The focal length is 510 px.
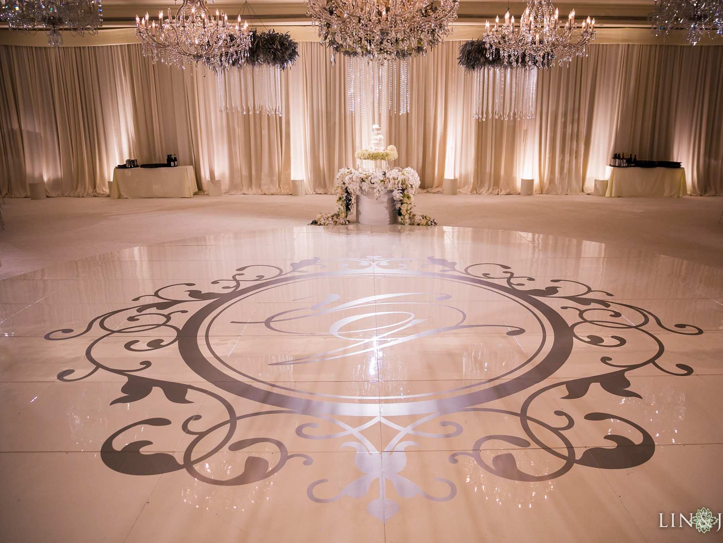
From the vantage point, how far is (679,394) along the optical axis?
267 cm

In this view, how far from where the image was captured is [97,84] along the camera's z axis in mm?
11181

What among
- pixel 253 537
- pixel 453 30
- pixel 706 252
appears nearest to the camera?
pixel 253 537

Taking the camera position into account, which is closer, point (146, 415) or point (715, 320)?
point (146, 415)

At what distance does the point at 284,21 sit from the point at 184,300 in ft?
25.0

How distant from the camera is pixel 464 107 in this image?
10.9 m

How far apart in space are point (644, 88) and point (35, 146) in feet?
43.5

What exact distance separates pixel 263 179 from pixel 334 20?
6782 millimetres

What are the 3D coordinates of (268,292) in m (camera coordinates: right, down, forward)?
(-0.79, 0.18, 4.40)

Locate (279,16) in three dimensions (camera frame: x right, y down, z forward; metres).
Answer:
(-1.54, -4.83, 9.77)

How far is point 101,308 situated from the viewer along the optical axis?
4.06m

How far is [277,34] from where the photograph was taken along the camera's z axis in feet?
26.3

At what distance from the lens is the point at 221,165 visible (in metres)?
11.5

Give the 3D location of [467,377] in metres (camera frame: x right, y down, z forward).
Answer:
(0.60, 0.59, 2.88)

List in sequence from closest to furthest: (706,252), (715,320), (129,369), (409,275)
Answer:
(129,369) → (715,320) → (409,275) → (706,252)

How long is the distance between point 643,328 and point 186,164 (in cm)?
1027

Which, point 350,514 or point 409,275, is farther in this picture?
point 409,275

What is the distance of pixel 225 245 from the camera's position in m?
6.15

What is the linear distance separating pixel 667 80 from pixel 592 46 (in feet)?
5.93

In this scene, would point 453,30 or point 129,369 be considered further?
point 453,30

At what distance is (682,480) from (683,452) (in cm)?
21

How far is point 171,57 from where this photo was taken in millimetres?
7168

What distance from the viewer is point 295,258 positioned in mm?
5489
